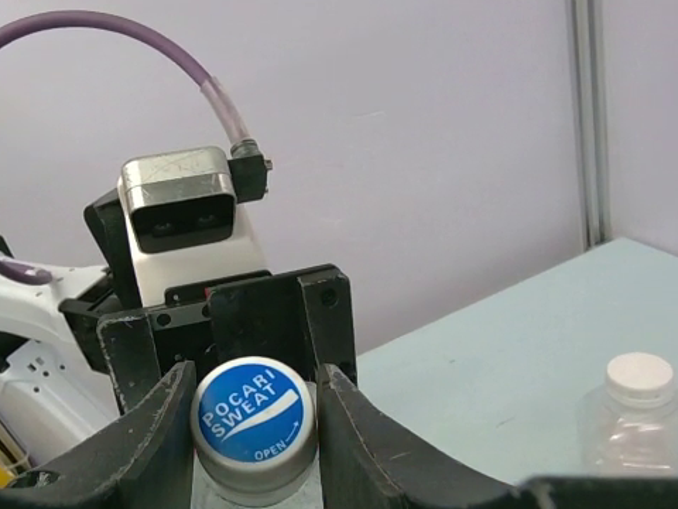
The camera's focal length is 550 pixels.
Between the blue label at x=250, y=407 and the white cap at x=640, y=379, which has the larger pixel column number, counting from the image's left edge: the blue label at x=250, y=407 or the white cap at x=640, y=379?

the white cap

Would a depth camera at this viewpoint give the white cap at x=640, y=379 a lesser depth reading than the blue label at x=250, y=407?

no

If a detector's box slid from the white cap at x=640, y=379 onto the blue label at x=250, y=407 by mistake, did it slide left or right?

left

